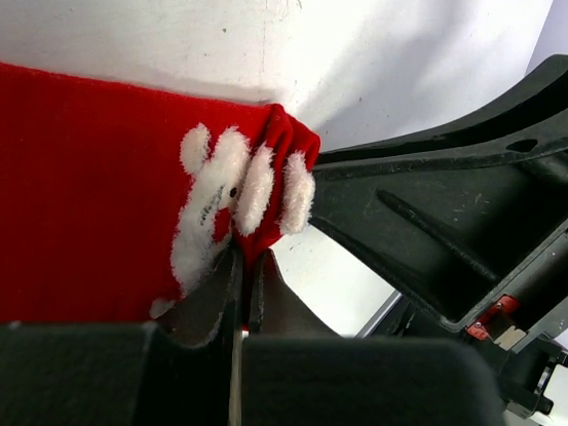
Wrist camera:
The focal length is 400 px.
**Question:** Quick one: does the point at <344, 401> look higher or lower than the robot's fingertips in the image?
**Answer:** In the image, the point at <344, 401> appears lower than the robot's fingertips.

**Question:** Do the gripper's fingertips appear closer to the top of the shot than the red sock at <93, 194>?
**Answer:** No.

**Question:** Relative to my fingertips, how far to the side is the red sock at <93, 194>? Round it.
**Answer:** Looks like 3 cm to the left.

